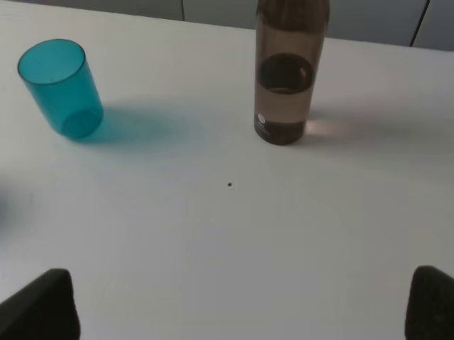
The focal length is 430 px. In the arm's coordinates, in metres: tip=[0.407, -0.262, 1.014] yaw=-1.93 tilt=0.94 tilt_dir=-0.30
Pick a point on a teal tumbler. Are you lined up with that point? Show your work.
Teal tumbler: pixel (54, 70)
Spot straight below the gripper: below the picture
Error right in the picture: about -0.202 m
Error up in the picture: about 0.312 m
Picture right, in the arm's axes = (cos(yaw), sin(yaw)) = (cos(-1.93), sin(-1.93)) = (-0.352, -0.936)
Picture up, in the arm's axes = (-sin(yaw), cos(yaw)) = (0.936, -0.352)
Move = error right * picture right + error up * picture up = -0.202 * (-0.352, -0.936) + 0.312 * (0.936, -0.352) = (0.363, 0.079) m
Goal = tip + move = (0.407, -0.262) + (0.363, 0.079) = (0.770, -0.183) m
Distance to move = sqrt(0.363^2 + 0.079^2) = 0.371 m
Lined up (within 0.02 m)? 0.371 >= 0.02, so no
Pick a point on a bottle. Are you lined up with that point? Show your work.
Bottle: pixel (292, 26)
Spot straight below the gripper: below the picture
Error right in the picture: about 0.049 m
Error up in the picture: about 0.251 m
Picture right, in the arm's axes = (cos(yaw), sin(yaw)) = (cos(-1.93), sin(-1.93)) = (-0.352, -0.936)
Picture up, in the arm's axes = (-sin(yaw), cos(yaw)) = (0.936, -0.352)
Move = error right * picture right + error up * picture up = 0.049 * (-0.352, -0.936) + 0.251 * (0.936, -0.352) = (0.218, -0.134) m
Goal = tip + move = (0.407, -0.262) + (0.218, -0.134) = (0.625, -0.396) m
Distance to move = sqrt(0.218^2 + (-0.134)^2) = 0.256 m
Lined up (within 0.02 m)? 0.256 >= 0.02, so no
